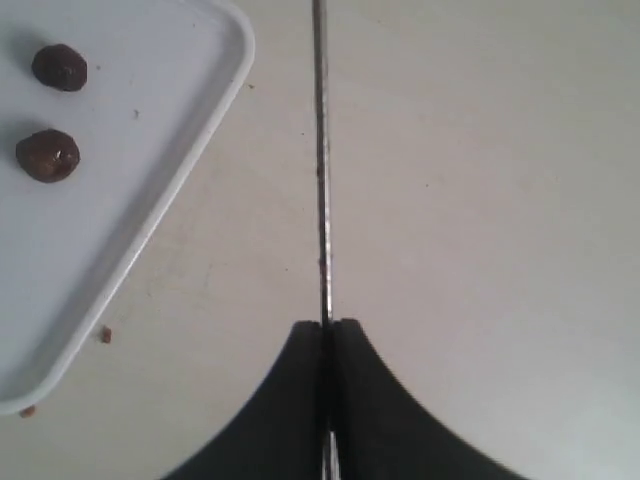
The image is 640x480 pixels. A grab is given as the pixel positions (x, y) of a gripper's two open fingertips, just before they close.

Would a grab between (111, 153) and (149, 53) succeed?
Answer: No

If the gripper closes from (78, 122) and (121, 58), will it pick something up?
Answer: No

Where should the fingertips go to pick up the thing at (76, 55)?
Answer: [[22, 94], [105, 56]]

